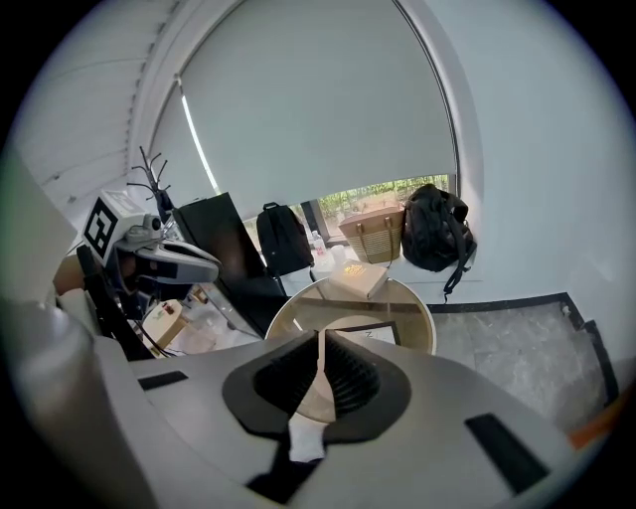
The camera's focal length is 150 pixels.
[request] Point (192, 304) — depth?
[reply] approximately 2172 mm
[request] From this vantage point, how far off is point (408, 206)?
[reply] approximately 624 mm
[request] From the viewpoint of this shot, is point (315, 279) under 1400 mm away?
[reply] yep
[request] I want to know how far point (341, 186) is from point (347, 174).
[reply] approximately 79 mm
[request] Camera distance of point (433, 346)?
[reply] approximately 340 mm
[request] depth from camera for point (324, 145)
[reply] approximately 740 mm
